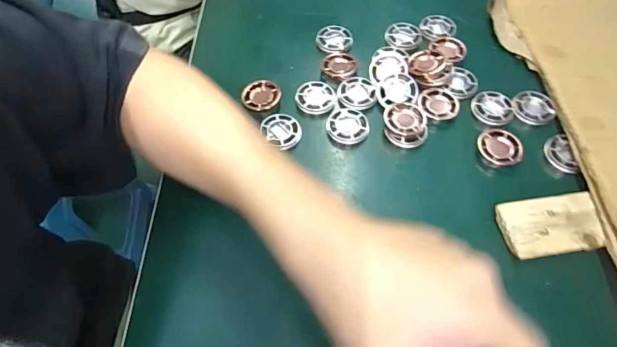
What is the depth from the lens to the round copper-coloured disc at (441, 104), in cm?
39.2
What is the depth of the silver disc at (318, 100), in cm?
40.2
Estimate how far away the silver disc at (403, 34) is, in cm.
44.6
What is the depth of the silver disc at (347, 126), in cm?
38.6
